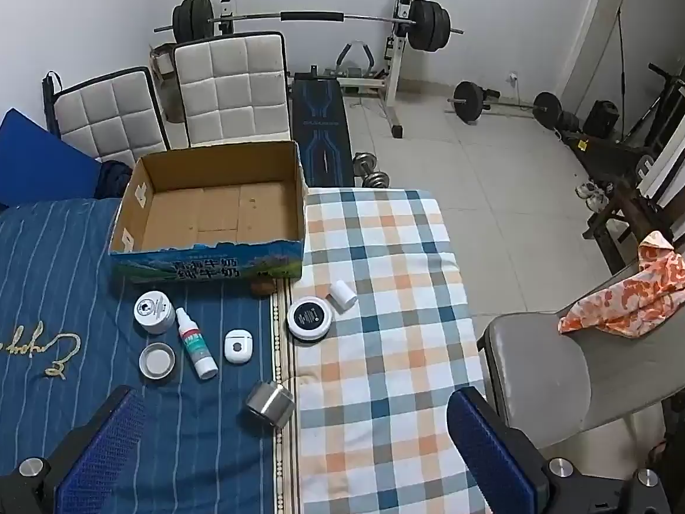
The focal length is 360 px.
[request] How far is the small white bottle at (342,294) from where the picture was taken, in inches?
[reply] It's about 23.4 inches away.
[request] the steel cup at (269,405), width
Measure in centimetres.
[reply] Probably around 6.3 centimetres.
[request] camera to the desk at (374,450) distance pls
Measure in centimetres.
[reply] Maybe 48.7 centimetres.
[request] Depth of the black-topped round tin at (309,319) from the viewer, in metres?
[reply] That's 0.579 metres.
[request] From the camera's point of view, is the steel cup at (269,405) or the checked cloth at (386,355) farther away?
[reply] The checked cloth is further.
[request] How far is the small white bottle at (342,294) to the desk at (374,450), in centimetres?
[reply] Approximately 25.6 centimetres.
